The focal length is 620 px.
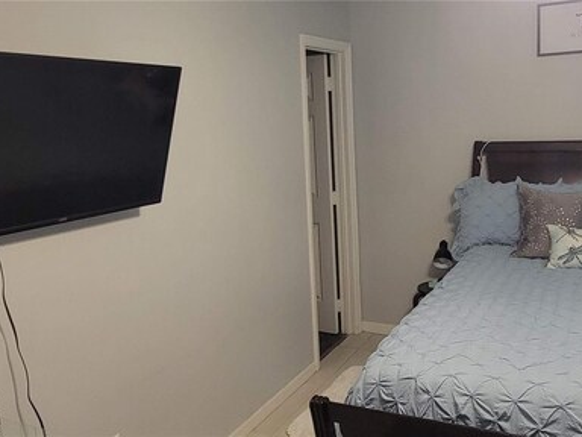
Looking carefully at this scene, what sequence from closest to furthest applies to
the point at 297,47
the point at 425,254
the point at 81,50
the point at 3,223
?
the point at 3,223 → the point at 81,50 → the point at 297,47 → the point at 425,254

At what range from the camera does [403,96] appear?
3.90m

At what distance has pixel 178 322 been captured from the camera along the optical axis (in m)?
2.63

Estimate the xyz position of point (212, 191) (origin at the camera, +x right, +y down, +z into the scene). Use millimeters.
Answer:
(-344, -118, 2790)

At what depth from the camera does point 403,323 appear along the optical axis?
7.68ft

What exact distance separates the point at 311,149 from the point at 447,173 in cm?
89

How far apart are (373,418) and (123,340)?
1.02 metres

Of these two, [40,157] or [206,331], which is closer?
[40,157]

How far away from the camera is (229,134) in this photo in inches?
113

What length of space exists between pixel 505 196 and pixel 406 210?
783 mm

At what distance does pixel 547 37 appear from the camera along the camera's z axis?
3442 mm

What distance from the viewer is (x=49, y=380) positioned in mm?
2081

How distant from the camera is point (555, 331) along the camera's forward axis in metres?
2.14

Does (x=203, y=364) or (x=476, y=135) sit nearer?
(x=203, y=364)

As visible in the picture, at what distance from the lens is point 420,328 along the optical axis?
2250mm

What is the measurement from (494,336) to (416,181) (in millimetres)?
1957

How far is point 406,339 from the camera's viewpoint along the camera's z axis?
7.11 ft

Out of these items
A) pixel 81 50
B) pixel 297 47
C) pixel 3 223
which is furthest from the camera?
pixel 297 47

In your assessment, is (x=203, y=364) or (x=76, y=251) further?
(x=203, y=364)

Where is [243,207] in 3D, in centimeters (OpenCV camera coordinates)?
(-23, -5, 301)

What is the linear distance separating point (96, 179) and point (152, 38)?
682 mm

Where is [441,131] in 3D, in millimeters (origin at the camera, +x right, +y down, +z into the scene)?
(945, -546, 3831)

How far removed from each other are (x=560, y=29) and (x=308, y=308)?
2143mm
